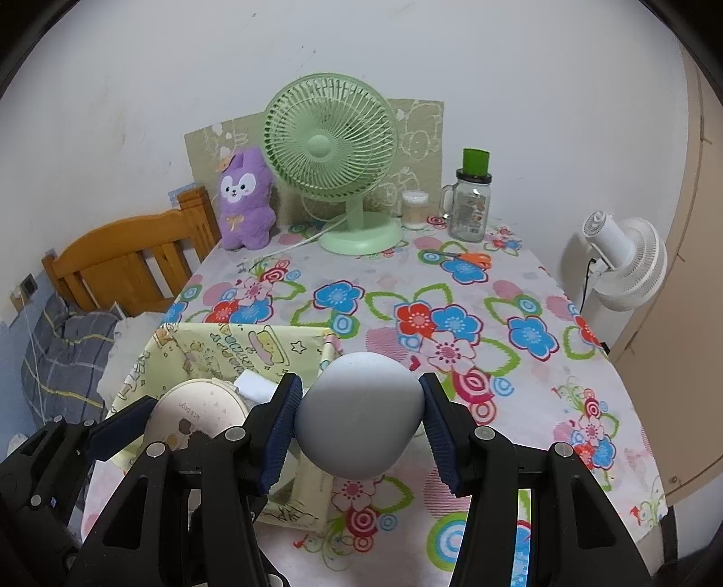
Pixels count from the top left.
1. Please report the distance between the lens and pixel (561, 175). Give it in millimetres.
The depth of pixel (561, 175) is 537 mm.
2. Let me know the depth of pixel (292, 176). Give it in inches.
Pixel (292, 176) has a depth from the camera of 15.6 in.
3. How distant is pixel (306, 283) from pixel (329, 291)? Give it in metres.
The distance from pixel (329, 291) to pixel (306, 283) is 0.048 m.
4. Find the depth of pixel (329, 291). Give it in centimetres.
The range from the camera to pixel (329, 291) is 43.3 cm.
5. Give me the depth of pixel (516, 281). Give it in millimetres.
The camera sees pixel (516, 281) at a depth of 424 mm.
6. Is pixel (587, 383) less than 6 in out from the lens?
nope
